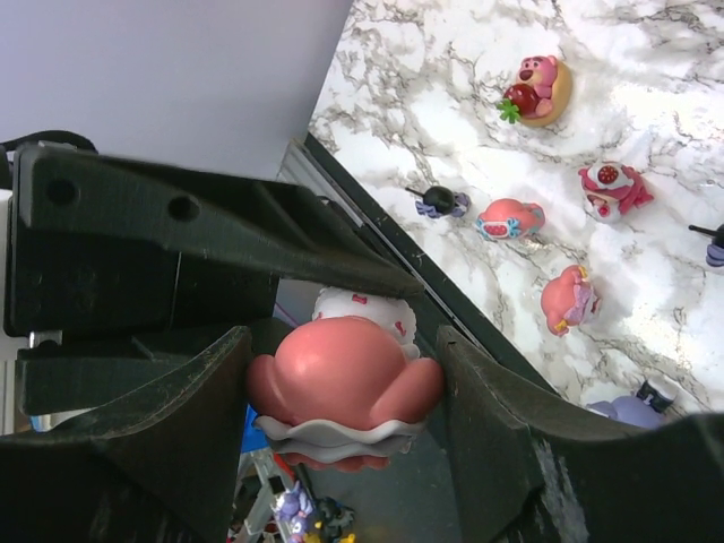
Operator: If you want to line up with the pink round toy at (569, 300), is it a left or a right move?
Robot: My answer: right.
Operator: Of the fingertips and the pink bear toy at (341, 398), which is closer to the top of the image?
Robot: The fingertips are nearer the top of the image than the pink bear toy at (341, 398).
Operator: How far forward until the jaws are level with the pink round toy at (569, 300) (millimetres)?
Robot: Looks like 129 mm.
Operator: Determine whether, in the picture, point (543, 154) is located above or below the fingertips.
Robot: Point (543, 154) appears above the fingertips in the picture.
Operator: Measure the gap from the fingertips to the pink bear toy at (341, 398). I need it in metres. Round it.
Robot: roughly 0.04 m
